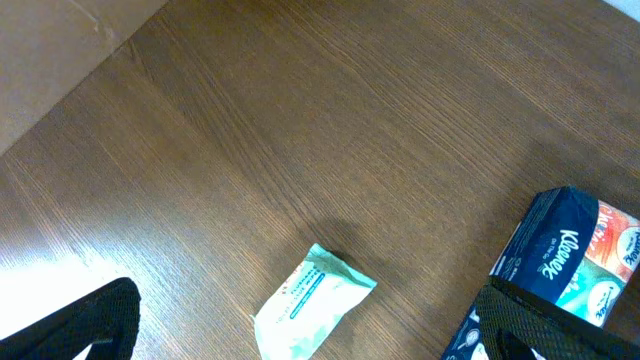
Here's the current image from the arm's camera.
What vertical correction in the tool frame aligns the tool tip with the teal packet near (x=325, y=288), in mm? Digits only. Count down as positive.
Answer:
141
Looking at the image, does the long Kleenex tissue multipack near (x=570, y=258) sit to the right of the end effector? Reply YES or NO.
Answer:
YES.
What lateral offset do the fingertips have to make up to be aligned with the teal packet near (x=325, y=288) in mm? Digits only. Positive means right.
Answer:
5
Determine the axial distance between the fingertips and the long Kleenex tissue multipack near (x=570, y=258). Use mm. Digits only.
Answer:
134
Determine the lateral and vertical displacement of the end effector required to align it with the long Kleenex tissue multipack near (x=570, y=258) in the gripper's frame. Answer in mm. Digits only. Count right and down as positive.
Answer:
(201, 97)
